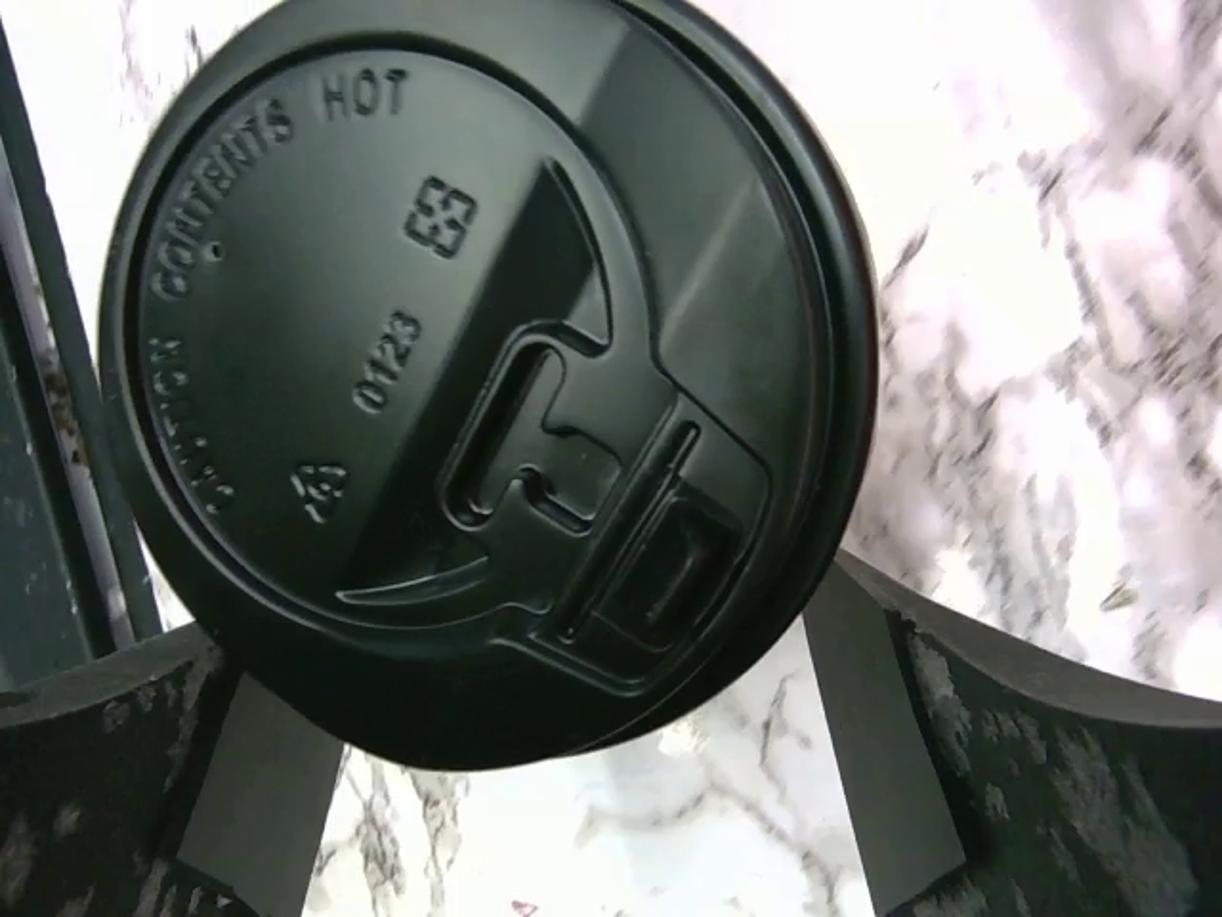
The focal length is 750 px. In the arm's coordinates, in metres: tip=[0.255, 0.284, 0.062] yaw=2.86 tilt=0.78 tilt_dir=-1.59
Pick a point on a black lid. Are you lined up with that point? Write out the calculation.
Black lid: at (489, 306)
Spot straight below the gripper: (585, 561)
Offset right in the picture ≈ 0.012 m (measured parallel to the ground, though from here the point appears left of the landing spot)
Offset up in the picture ≈ 0.044 m
Picture right, in the arm's axes = (cos(yaw), sin(yaw)) = (cos(2.86), sin(2.86)) = (-0.961, 0.278)
Picture up, in the arm's axes = (-sin(yaw), cos(yaw)) = (-0.278, -0.961)
Move = offset right × picture right + offset up × picture up = 0.012 × (-0.961, 0.278) + 0.044 × (-0.278, -0.961) = (-0.024, -0.039) m
New position = tip + move = (0.255, 0.284) + (-0.024, -0.039) = (0.231, 0.245) m
Length of the move = √((-0.024)² + (-0.039)²) = 0.046 m
Lined up (within 0.02 m)? 0.046 ≥ 0.02, so no
